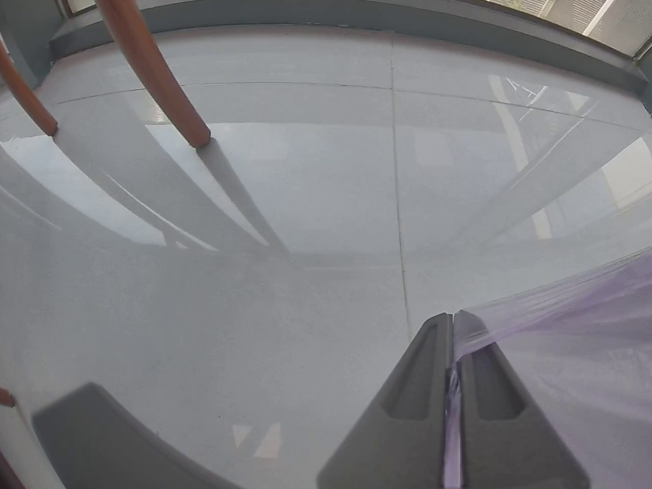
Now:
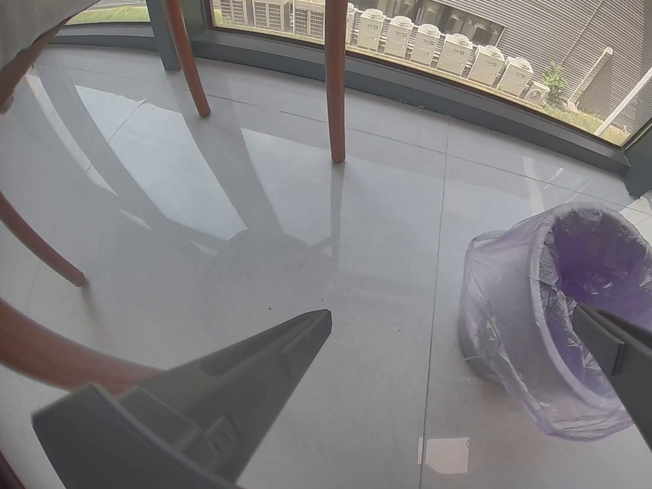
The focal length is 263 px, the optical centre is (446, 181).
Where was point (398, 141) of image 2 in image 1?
[308, 82]
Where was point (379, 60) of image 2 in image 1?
out of view
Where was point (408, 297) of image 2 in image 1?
[363, 372]
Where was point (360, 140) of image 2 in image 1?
[244, 94]
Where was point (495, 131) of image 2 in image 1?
[465, 46]
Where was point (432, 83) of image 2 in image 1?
out of view
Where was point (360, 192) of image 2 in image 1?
[243, 187]
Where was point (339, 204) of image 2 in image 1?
[210, 218]
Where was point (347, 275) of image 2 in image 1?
[244, 354]
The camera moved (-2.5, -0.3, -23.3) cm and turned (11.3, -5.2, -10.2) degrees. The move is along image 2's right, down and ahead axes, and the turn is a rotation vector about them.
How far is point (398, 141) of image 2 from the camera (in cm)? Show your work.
Same point in image 1: (308, 82)
Lens distortion: too large to triangulate
Depth by eye: about 57.5 cm
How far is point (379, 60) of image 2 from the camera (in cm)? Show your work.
Same point in image 1: out of view, so can't triangulate
Depth by eye: about 64.8 cm
